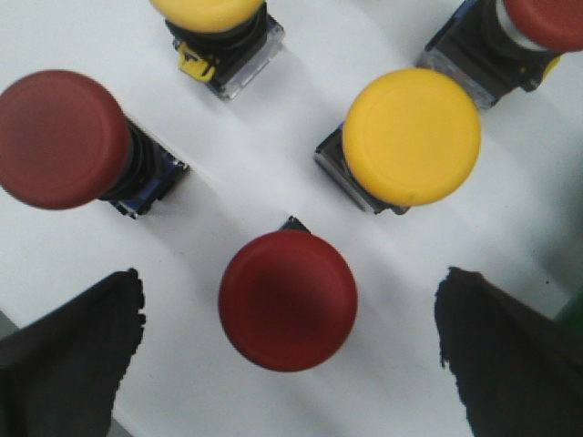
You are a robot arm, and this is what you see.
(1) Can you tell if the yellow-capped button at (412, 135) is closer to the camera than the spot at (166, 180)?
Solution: Yes.
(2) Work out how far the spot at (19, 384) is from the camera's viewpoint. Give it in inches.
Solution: Looks like 2.7 inches.
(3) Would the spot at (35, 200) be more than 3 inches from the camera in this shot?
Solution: Yes.
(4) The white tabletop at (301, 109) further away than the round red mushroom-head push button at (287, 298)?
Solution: Yes.
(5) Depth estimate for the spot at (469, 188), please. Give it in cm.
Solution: I'd estimate 20.0 centimeters.
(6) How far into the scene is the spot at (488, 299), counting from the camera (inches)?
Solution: Close to 3.8 inches.
